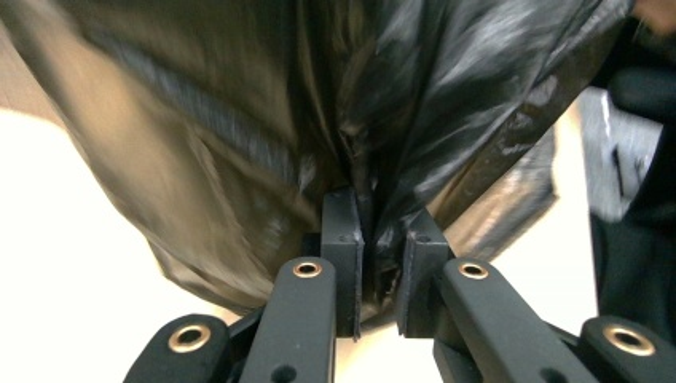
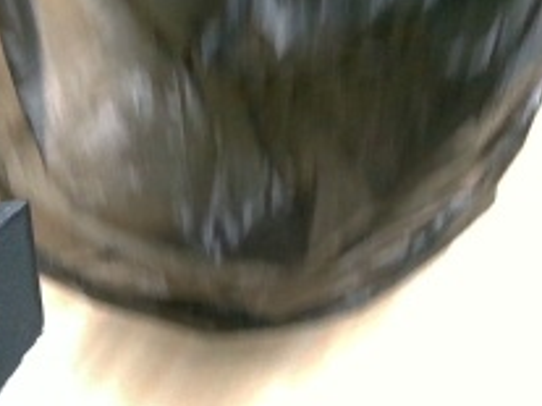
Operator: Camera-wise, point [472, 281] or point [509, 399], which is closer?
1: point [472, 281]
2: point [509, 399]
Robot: 2
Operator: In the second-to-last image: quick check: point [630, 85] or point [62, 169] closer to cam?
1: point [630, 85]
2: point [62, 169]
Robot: 2
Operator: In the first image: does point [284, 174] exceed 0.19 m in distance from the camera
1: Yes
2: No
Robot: 2
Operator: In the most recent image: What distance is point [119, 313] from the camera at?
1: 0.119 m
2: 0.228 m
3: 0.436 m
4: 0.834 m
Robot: 2
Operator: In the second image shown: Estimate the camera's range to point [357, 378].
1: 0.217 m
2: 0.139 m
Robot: 1
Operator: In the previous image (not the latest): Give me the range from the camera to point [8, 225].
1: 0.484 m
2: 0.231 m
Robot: 2
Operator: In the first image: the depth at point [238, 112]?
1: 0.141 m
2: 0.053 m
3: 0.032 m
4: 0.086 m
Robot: 4
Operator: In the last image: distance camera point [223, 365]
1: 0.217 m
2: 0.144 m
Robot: 1
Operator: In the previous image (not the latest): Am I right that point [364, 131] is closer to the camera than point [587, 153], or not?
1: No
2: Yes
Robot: 2
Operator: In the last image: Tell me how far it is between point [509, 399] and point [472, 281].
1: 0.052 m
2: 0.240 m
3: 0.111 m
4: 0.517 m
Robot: 1
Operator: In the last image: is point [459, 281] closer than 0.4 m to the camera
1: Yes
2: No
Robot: 1
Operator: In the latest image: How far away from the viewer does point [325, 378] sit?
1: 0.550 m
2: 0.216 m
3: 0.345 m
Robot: 2
